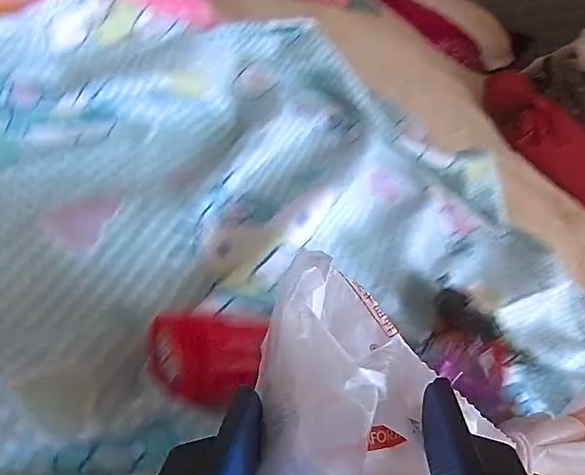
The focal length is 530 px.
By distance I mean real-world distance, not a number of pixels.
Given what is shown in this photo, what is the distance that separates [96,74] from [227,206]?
0.112 metres

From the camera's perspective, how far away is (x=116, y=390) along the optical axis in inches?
6.65

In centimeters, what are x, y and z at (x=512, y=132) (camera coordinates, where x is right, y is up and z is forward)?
(34.9, 17.4, 78.9)

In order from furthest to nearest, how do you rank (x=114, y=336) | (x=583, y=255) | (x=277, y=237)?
(x=583, y=255) → (x=277, y=237) → (x=114, y=336)

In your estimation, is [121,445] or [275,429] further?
[121,445]

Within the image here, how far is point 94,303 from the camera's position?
19.7cm

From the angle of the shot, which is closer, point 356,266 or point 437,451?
point 437,451

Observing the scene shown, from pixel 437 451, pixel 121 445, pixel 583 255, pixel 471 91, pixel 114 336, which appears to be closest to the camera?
pixel 437 451

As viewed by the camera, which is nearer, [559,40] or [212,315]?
[212,315]

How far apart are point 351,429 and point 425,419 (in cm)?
1.7

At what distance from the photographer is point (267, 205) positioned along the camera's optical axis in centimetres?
28.6

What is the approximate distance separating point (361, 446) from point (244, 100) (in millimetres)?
273

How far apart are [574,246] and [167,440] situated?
0.575 metres

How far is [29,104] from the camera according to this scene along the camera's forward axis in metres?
0.238

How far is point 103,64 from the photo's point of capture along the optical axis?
0.950 ft

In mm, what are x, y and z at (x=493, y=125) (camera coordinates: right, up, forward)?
(326, 189, 819)

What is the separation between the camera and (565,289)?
0.375m

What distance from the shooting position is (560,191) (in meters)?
0.734

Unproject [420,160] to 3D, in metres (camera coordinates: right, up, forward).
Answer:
(0.109, 0.067, 0.443)

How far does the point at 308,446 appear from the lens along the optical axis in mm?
106

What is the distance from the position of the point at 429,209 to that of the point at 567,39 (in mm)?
1243

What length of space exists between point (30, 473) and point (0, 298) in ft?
0.231

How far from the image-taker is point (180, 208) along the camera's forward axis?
249 millimetres
